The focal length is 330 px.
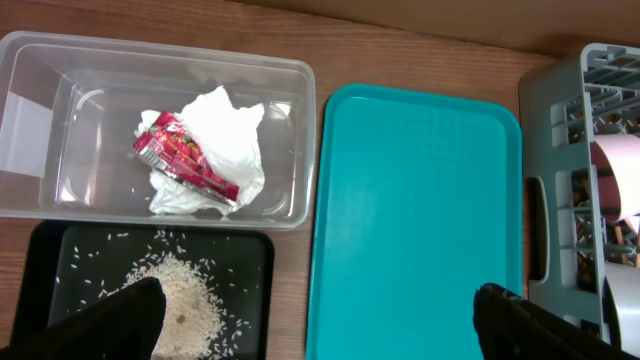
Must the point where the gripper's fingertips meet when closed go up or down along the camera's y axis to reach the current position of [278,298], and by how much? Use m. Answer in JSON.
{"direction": "down", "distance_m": 0.120}

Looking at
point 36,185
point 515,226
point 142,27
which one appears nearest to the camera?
point 36,185

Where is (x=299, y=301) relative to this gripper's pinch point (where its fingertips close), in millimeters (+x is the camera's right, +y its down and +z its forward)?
(-27, 126, 334)

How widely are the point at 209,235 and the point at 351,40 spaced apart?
34.8 centimetres

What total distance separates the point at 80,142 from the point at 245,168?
21.0 centimetres

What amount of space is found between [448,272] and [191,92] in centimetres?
43.4

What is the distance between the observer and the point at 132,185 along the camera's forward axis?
0.412m

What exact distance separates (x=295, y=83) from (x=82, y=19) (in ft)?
1.025

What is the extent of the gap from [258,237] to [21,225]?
0.281 m

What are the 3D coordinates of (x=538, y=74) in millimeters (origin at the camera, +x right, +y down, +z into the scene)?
(329, -161, 486)

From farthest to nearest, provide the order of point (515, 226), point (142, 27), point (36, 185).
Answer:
1. point (515, 226)
2. point (142, 27)
3. point (36, 185)

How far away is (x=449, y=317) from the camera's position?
45.4 centimetres

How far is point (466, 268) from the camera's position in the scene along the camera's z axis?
467 millimetres

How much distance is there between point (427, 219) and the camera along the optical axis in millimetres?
468

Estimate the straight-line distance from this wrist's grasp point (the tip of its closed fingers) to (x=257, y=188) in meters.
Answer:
0.329

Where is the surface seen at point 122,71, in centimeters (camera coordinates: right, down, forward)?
(-24.0, -13.3, 39.0)

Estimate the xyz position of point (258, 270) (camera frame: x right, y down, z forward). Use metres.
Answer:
(-0.081, 0.117, 0.423)

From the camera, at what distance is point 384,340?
436 mm

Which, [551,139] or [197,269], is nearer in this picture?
[197,269]

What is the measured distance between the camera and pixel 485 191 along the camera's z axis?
48.7 cm

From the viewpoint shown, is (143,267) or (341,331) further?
(341,331)

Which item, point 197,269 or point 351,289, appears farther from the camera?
point 351,289

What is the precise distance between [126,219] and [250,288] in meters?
0.169

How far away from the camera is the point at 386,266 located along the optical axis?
1.477 ft

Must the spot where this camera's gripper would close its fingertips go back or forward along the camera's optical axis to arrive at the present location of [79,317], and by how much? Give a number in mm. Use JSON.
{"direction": "back", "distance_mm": 28}

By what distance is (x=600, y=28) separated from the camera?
0.467m

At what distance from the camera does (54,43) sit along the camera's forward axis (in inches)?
13.12
